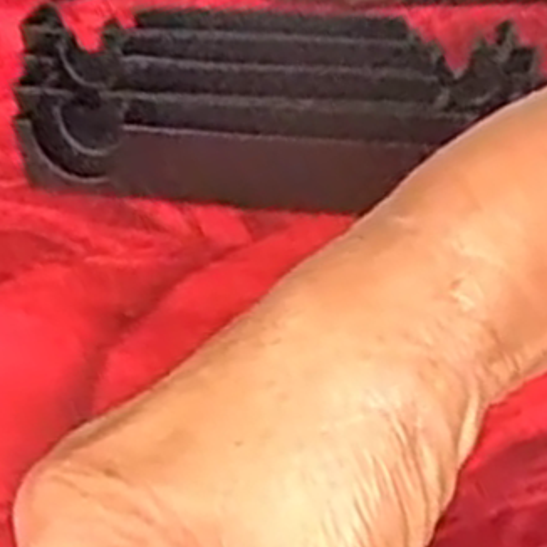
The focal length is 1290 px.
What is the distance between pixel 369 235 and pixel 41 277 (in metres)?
0.193

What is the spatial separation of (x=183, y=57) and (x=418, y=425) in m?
0.283

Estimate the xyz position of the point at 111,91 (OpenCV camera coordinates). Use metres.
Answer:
(-0.059, -0.066, 0.470)

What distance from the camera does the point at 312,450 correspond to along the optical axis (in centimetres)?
22.8

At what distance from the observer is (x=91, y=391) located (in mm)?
375

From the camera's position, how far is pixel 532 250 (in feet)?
0.808

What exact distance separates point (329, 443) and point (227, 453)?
19 mm

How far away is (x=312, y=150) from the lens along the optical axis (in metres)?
0.422

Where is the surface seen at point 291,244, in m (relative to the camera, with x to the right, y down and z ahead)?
(0.006, -0.010, 0.425)

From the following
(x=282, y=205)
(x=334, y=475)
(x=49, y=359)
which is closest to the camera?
(x=334, y=475)

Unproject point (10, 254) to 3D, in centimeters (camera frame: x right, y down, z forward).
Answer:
(-8.8, -0.7, 43.8)

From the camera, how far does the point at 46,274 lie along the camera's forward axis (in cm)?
42.1

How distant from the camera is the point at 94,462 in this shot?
0.241 metres

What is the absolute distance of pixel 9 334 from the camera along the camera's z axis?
39.2 centimetres

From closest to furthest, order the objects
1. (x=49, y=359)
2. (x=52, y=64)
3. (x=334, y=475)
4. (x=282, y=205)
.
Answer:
(x=334, y=475), (x=49, y=359), (x=282, y=205), (x=52, y=64)

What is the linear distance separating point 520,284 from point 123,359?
6.64 inches

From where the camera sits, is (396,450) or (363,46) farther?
(363,46)

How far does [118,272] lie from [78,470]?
184 millimetres

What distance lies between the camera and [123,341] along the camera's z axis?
1.281ft

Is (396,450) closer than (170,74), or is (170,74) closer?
(396,450)

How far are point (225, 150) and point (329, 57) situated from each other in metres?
0.060

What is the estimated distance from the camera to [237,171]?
1.445 ft
